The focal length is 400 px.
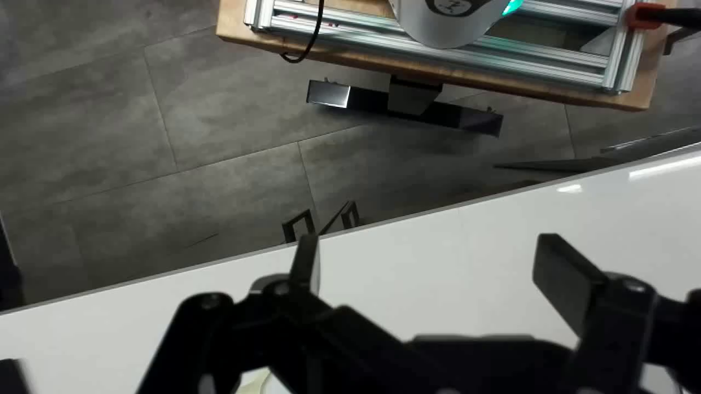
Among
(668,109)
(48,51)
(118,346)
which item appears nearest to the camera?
(118,346)

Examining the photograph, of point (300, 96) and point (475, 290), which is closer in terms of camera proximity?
point (475, 290)

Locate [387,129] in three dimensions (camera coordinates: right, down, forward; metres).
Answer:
(0.119, -0.242, 1.403)

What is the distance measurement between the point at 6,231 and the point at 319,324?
6.538ft

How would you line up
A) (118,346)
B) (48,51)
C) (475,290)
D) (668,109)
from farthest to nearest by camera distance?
(48,51) → (668,109) → (118,346) → (475,290)

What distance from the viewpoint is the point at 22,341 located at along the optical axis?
650 mm

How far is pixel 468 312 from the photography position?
0.575 m

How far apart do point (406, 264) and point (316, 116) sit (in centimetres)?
95.2

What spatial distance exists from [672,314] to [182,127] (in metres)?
1.557

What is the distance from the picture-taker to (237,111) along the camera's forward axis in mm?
1444

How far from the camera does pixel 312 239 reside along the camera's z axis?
0.151m

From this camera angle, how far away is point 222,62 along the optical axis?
1434 mm

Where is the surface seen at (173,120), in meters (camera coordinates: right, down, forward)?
(-0.657, -0.287, 1.467)

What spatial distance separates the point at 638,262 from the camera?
1.797ft

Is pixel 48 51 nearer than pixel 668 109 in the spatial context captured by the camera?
No

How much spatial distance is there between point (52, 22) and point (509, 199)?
5.680 feet

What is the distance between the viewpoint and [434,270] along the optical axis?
573mm

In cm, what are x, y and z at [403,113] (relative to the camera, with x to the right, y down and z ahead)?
(16.9, -29.1, 135.5)

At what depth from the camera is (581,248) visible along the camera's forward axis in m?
0.554

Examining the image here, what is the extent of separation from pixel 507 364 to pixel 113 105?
1711mm

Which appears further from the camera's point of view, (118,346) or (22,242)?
(22,242)

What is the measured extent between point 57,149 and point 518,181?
1687 millimetres

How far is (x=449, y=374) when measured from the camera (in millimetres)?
76
